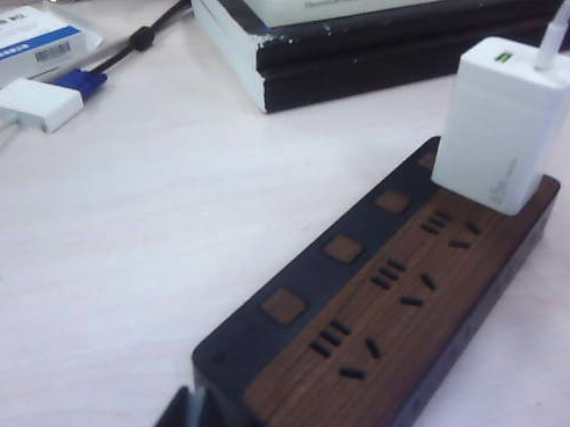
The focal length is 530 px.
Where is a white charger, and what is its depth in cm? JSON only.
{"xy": [504, 125], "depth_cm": 22.8}
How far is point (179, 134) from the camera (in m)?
0.37
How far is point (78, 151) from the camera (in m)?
0.36
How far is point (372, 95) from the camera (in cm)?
40.1
